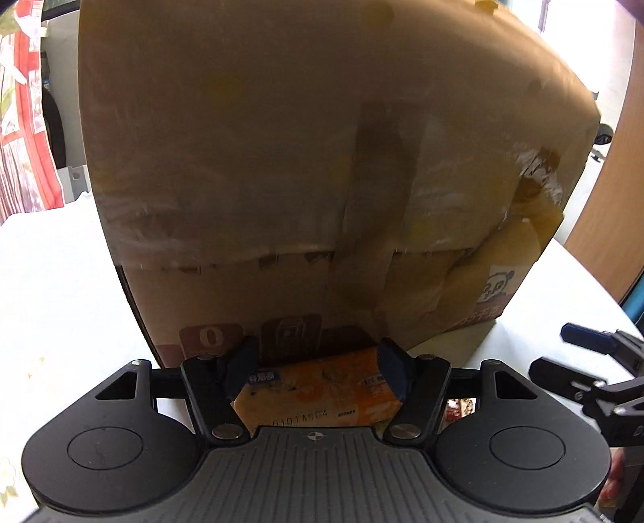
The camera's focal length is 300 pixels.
**Question:** What depth does the camera see the spot at pixel (326, 205) at? Answer in a sentence.
**Answer:** Judging by eye, the spot at pixel (326, 205) is 0.117 m from the camera.

**Question:** Estimate the distance between the camera and the spot at pixel (95, 221). Answer in a sentence.
**Answer:** The camera is separated from the spot at pixel (95, 221) by 0.292 m.

**Question:** what's the gap in depth from the spot at pixel (453, 88) to the spot at pixel (315, 378)
Answer in a sentence.
**Answer:** How much farther the spot at pixel (315, 378) is than the spot at pixel (453, 88) from the camera: 0.069 m.

**Question:** How far off is the spot at pixel (110, 289) from whoever took this picture? Answer in a sentence.
**Answer:** In this image, the depth of the spot at pixel (110, 289) is roughly 0.220 m.

**Question:** The spot at pixel (186, 108) is how far from the camera? Answer in a sentence.
**Answer:** Measured from the camera, the spot at pixel (186, 108) is 0.078 m away.

**Question:** What distance separates the spot at pixel (326, 205) from the spot at pixel (315, 378)? Answer in a sentence.
**Answer:** The real-world distance between the spot at pixel (326, 205) and the spot at pixel (315, 378) is approximately 0.095 m.

**Question:** Along the viewing direction, how far away is the spot at pixel (308, 496)? Answer in a sentence.
**Answer:** Seen from the camera, the spot at pixel (308, 496) lies at a depth of 0.043 m.

